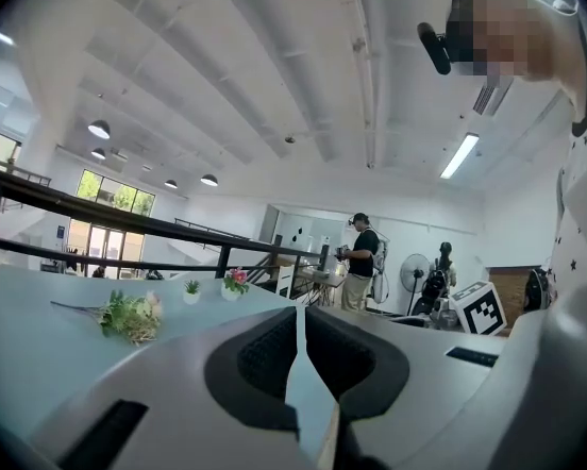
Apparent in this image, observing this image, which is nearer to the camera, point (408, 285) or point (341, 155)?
point (408, 285)

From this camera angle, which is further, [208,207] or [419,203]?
[208,207]

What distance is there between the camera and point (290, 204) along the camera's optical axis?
4523 mm

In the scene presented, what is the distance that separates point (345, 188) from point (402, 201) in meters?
1.45

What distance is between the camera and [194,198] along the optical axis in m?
6.18

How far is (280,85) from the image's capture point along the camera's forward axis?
219.1 cm

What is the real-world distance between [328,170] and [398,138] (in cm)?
199.9

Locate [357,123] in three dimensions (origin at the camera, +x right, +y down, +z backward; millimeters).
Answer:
(1273, -2211, -2654)

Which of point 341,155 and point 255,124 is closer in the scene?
point 255,124

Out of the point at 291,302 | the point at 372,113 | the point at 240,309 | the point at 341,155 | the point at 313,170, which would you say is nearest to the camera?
the point at 240,309

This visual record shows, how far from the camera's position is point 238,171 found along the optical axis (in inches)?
215.86

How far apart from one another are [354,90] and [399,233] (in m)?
3.01

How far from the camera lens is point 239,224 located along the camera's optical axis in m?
5.20

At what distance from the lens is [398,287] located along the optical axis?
3099mm

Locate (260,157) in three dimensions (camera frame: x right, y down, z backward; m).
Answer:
(-1.132, -2.574, -4.983)

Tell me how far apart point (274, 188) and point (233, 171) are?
2092mm

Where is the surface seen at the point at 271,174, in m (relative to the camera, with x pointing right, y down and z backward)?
(-0.704, -1.922, -4.910)

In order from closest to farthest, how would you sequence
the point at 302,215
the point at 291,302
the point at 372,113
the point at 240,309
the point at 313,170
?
the point at 240,309 → the point at 291,302 → the point at 372,113 → the point at 313,170 → the point at 302,215

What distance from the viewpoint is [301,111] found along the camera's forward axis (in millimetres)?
2538

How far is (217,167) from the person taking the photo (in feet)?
17.96

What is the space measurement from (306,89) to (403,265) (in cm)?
383.9

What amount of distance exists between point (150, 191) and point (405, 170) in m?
8.35

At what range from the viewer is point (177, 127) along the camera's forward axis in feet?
11.11
